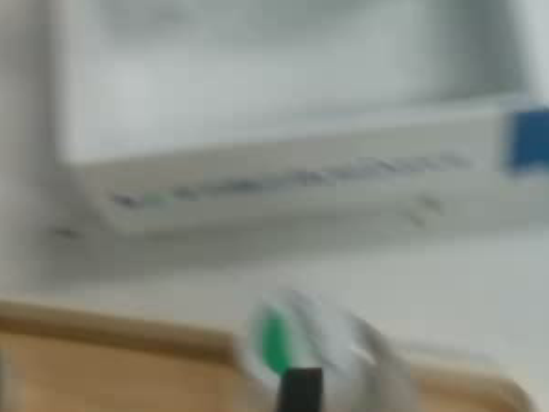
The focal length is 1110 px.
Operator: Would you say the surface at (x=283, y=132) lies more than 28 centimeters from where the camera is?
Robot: yep
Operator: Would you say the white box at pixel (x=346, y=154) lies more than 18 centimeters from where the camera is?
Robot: yep
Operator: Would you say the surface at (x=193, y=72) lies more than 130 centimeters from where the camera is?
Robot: nope
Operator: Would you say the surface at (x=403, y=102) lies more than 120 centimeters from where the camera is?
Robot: nope
